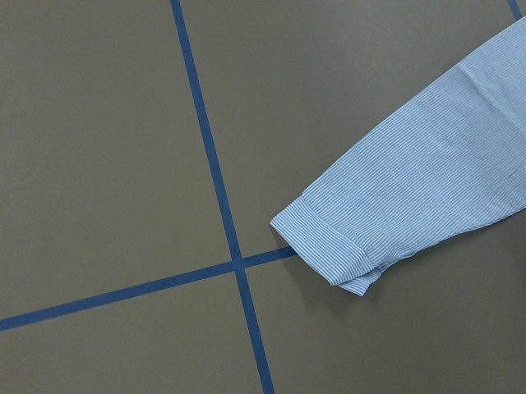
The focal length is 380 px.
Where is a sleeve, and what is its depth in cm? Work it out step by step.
Location: (437, 172)
Edges: (392, 114), (480, 226)
Size in pixels = √((480 − 392)² + (226 − 114)²) = 142 px
Physical size ≈ 14.8 cm
Depth = focal length × physical size ÷ size in pixels = 380 × 14.8 ÷ 142 = 39.6 cm
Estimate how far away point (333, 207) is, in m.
0.383
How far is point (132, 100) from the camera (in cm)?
39.4
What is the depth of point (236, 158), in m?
0.391
